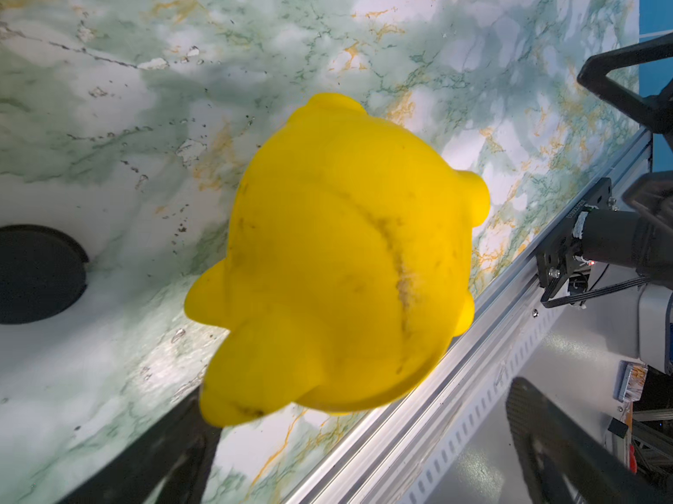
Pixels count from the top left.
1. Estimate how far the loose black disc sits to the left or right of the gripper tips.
left 12.8 cm
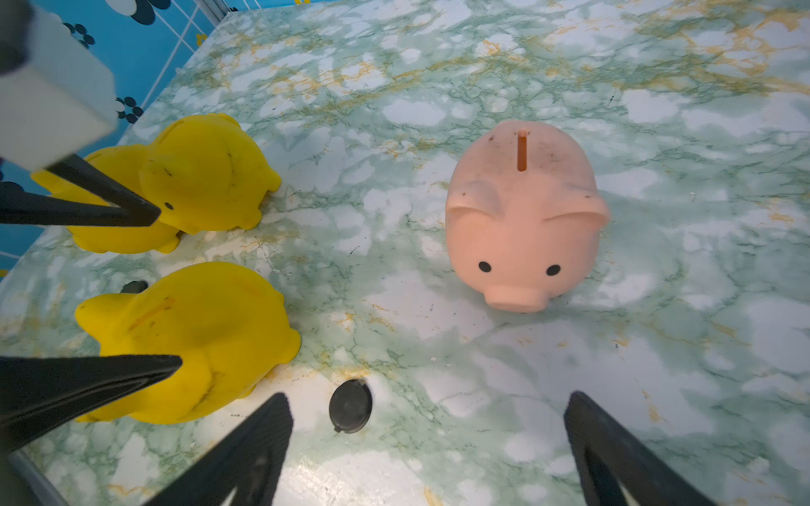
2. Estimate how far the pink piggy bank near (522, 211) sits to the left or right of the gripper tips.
right 5.2 cm
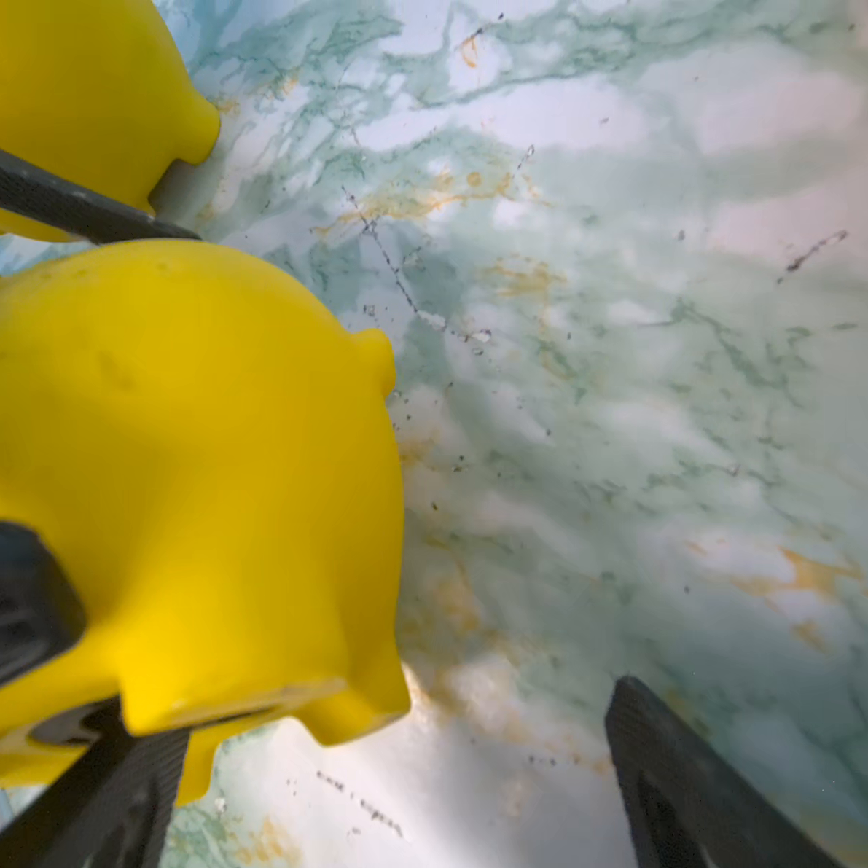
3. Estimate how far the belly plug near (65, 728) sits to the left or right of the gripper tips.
left 4.9 cm
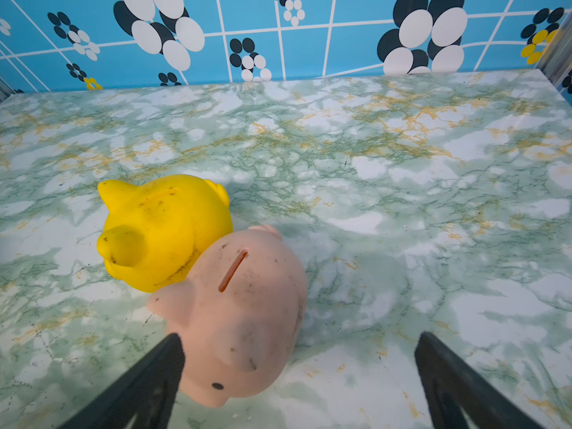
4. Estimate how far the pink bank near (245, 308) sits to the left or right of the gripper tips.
left 3.1 cm
